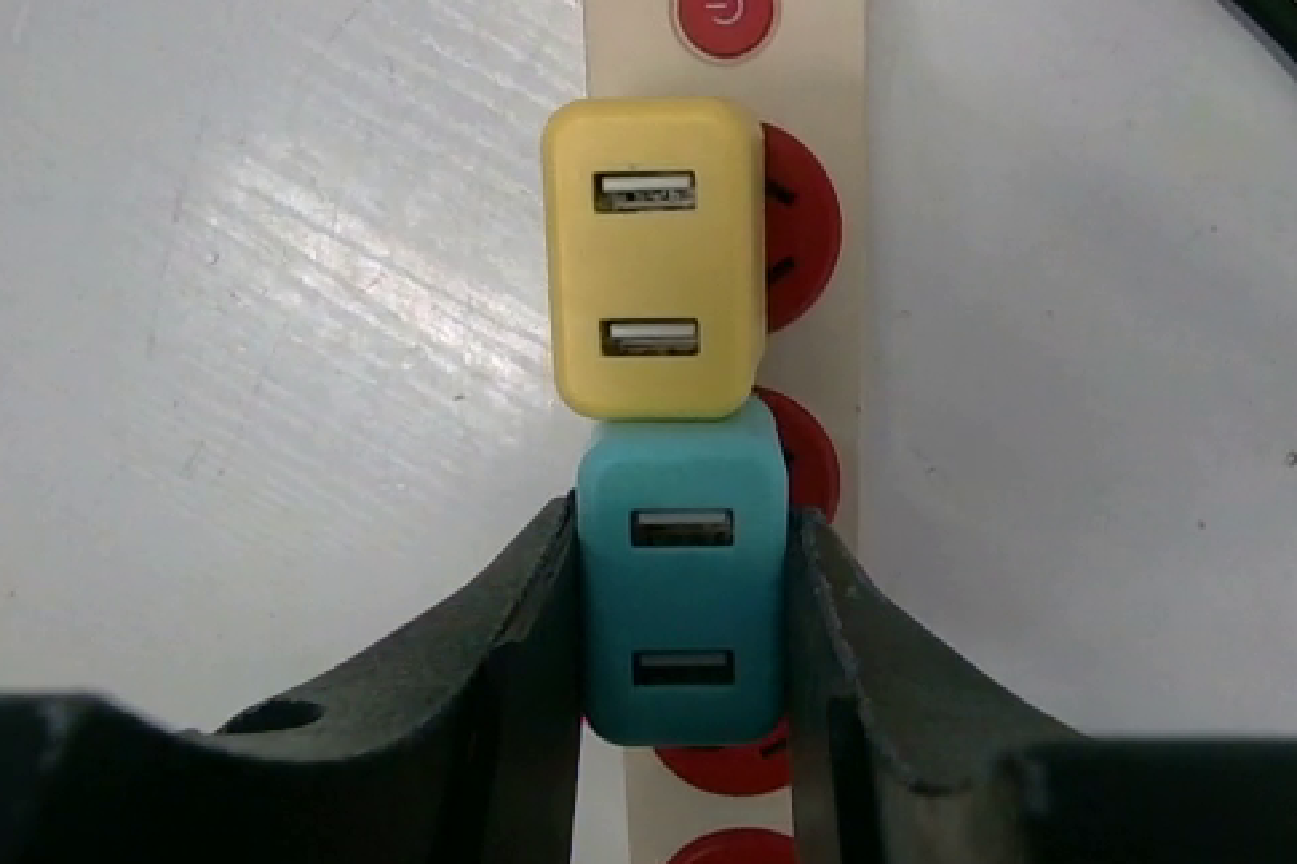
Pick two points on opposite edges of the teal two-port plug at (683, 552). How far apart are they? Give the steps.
Actual size ~ 4.1 cm
Endpoints: (678, 424), (692, 742)
Apparent size = sqrt((692 - 678)**2 + (742 - 424)**2) = 318 px
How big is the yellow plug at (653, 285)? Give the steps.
Actual size ~ 3.8 cm
Endpoints: (653, 100), (653, 418)
Apparent size = 418 - 100 = 318 px
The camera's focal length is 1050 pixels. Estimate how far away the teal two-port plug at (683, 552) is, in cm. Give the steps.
Depth = focal length * actual size / apparent size = 1050 * 4.1 / 318 = 13.5 cm
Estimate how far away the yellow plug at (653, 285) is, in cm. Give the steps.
Depth = focal length * actual size / apparent size = 1050 * 3.8 / 318 = 12.5 cm
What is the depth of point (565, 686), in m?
0.102
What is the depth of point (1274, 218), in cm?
19.5
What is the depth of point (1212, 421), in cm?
20.6
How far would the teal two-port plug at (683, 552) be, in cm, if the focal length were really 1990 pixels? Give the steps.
Depth = focal length * actual size / apparent size = 1990 * 4.1 / 318 = 25.7 cm
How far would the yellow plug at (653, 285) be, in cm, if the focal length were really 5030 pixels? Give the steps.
Depth = focal length * actual size / apparent size = 5030 * 3.8 / 318 = 60.1 cm
